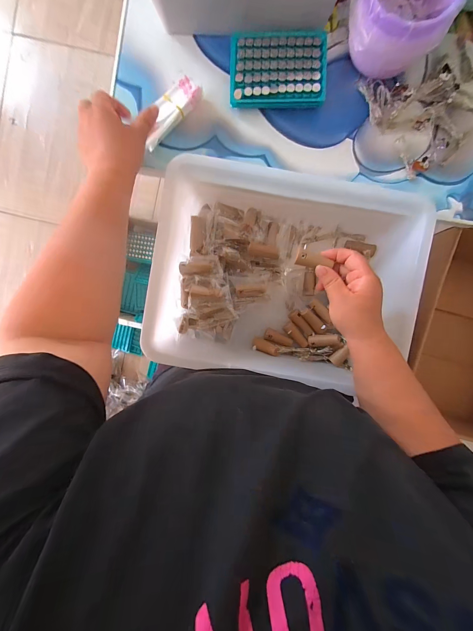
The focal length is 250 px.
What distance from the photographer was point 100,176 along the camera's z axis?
283mm

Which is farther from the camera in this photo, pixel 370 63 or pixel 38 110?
pixel 38 110

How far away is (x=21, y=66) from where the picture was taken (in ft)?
2.776

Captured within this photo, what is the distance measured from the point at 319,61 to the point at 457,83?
0.187 metres

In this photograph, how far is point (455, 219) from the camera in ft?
1.220

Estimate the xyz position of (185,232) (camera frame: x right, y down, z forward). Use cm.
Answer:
(-8.1, -13.3, 40.7)

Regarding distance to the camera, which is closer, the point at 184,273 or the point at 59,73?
the point at 184,273

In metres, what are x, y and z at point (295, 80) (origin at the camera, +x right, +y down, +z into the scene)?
(0.082, -0.323, 0.349)

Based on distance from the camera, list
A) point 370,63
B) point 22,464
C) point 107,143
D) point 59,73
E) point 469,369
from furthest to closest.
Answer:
1. point 59,73
2. point 469,369
3. point 370,63
4. point 107,143
5. point 22,464

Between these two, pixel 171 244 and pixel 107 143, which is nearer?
pixel 107 143

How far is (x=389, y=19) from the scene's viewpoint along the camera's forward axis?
28.6cm

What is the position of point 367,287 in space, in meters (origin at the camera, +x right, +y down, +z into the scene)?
(0.154, -0.033, 0.299)

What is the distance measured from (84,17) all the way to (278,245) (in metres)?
1.158

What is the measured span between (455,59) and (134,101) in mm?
465

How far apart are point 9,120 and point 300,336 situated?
123.2 cm

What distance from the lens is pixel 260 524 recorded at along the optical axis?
0.533 feet

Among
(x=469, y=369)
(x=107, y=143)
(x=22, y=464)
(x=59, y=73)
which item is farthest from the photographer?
(x=59, y=73)

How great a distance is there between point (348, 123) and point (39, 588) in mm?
537

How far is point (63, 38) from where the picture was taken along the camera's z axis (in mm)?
856

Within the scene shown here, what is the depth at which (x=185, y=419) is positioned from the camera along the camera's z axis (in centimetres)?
21.3

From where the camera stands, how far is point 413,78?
0.366 meters

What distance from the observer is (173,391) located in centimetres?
24.0
